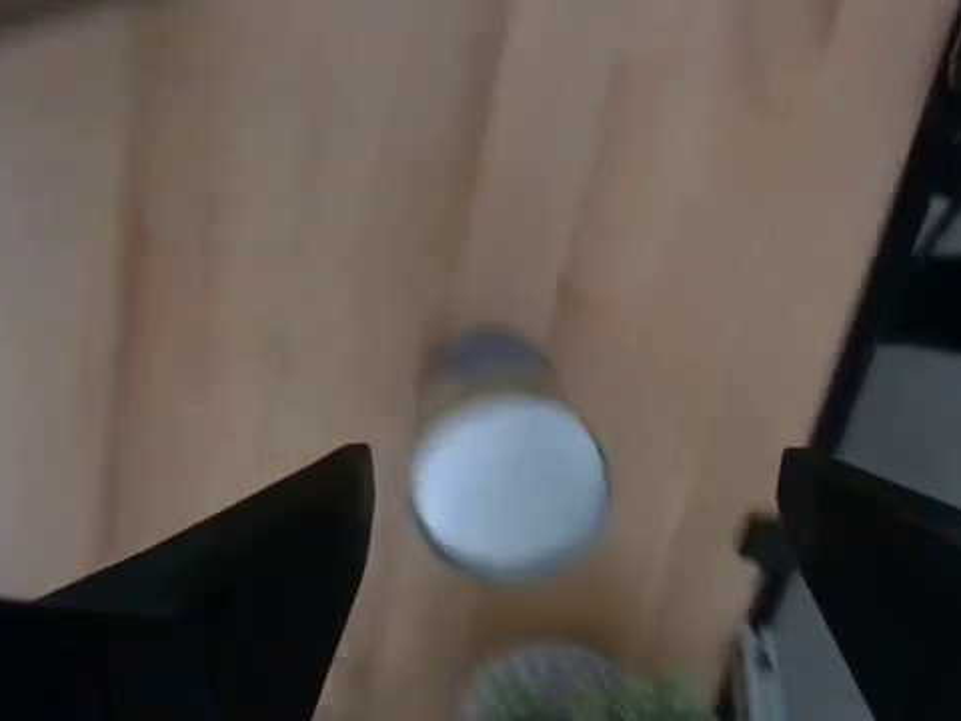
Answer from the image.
the lone can lateral offset from jaws ... 1.8 centimetres left
the lone can axial distance ahead of gripper ... 9.7 centimetres
vertical gripper jog to the lone can in wrist frame ... 5.7 centimetres down
